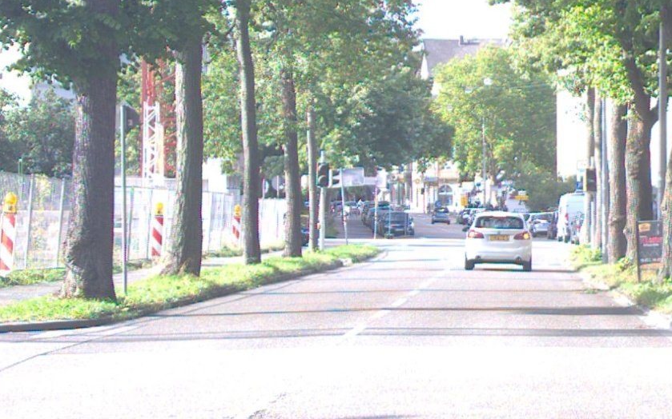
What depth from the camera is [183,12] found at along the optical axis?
124 feet

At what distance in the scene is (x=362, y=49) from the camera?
242 feet

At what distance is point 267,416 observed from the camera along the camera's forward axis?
1739 centimetres

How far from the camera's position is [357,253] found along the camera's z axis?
7852cm

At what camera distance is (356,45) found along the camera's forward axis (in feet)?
241
